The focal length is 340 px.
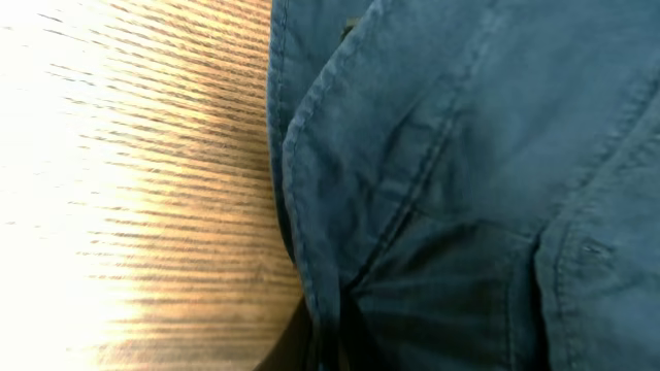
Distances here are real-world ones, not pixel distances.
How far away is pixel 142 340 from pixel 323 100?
0.082 metres

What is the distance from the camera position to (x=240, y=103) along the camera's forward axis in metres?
0.085

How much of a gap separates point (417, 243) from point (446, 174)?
0.025 metres

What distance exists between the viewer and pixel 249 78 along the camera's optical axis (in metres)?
0.084

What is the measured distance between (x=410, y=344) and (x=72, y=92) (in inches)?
4.86

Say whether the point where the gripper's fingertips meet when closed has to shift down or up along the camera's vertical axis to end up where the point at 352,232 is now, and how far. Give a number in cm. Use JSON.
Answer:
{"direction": "up", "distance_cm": 1.9}

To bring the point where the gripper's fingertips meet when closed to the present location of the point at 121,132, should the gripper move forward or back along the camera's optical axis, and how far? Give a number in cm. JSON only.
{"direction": "back", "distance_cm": 1.9}

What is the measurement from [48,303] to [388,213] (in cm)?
9.2

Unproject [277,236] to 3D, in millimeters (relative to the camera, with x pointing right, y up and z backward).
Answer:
(-15, -14, -96)

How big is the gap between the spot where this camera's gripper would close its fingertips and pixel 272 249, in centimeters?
2.2

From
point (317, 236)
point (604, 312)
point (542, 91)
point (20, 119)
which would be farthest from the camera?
point (604, 312)

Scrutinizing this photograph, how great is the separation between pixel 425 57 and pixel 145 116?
8.1 cm

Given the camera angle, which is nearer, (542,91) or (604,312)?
(542,91)

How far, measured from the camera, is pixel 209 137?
84mm

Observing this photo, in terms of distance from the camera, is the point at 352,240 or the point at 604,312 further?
the point at 604,312

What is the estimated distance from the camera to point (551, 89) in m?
0.125

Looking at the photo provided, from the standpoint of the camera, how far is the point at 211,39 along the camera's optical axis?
0.079 m

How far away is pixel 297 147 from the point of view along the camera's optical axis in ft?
0.302

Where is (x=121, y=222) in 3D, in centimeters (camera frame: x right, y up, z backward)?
(-5.1, -0.9, -8.1)

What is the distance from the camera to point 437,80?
107 millimetres

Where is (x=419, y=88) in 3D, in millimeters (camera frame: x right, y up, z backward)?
(28, 31, -105)

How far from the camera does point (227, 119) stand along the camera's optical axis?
0.084m

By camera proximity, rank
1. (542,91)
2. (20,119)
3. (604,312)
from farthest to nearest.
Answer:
(604,312) → (542,91) → (20,119)

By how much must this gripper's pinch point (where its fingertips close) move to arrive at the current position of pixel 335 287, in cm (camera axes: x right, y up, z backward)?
(0.2, 0.4, -0.3)

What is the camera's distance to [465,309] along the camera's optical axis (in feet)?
0.407

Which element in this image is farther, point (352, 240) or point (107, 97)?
point (352, 240)

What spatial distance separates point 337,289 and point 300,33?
2.81 inches
